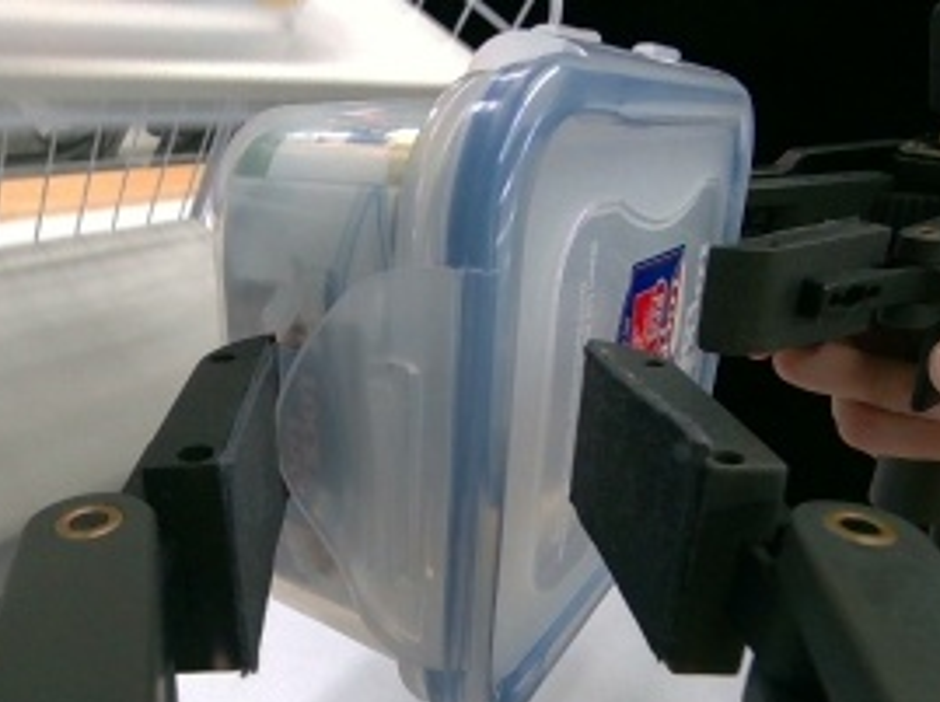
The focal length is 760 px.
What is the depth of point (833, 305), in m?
0.160
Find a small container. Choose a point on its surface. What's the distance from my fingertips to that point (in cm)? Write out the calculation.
Where the fingertips would meet: at (414, 386), depth ≈ 10.8 cm
Small container: at (466, 232), depth ≈ 9.6 cm
Ahead = object depth - fingertip depth = 9.6 - 10.8 = -1.2 cm
Right of the fingertips ≈ 0.6 cm
Down from the fingertips ≈ -1.9 cm
Total distance = √(ahead² + right² + down²) = √((-1.2)² + 0.6² + (-1.9)²) = 2.3 cm
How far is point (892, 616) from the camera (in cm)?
6.2
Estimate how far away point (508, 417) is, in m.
0.107
